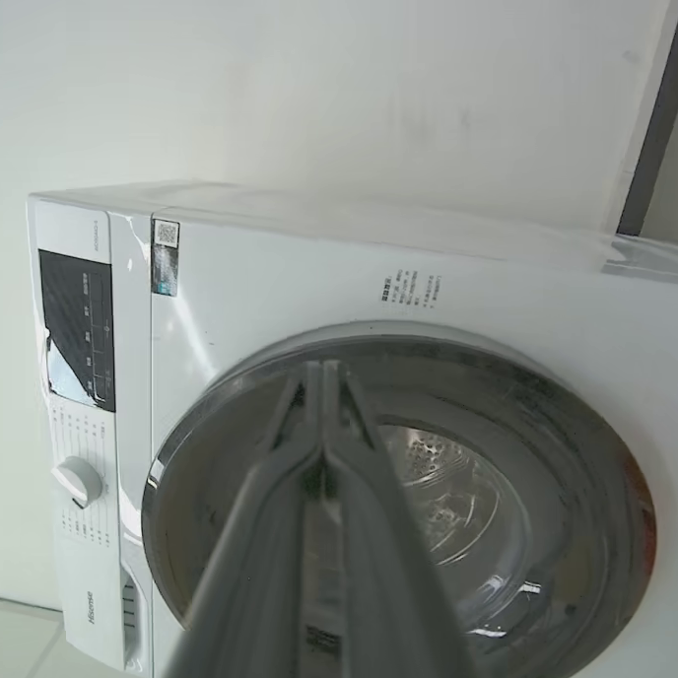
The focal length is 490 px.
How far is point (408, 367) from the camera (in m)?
0.385
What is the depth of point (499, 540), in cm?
53.6
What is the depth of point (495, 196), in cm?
92.9
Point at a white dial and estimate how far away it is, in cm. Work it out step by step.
Location: (75, 474)
Edges: (63, 461), (95, 498)
Apparent size = sqrt((95 - 63)^2 + (498 - 461)^2) = 49 px
Physical size ≈ 5.3 cm
Depth = focal length * physical size / apparent size = 490 * 5.3 / 49 = 53.0 cm
